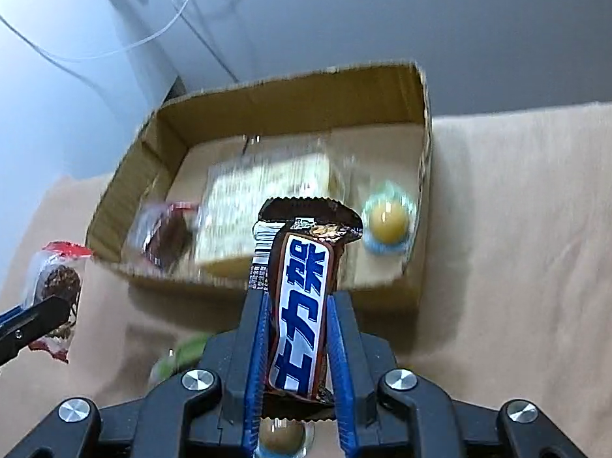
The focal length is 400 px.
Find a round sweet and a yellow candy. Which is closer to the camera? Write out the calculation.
Round sweet: pixel (281, 434), depth ≈ 20.5 cm
Yellow candy: pixel (389, 220), depth ≈ 25.0 cm
Compare the depths: 20.5 < 25.0
Closer: round sweet
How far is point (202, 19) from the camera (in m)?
0.710
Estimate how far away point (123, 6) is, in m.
0.688
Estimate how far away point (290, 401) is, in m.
0.110
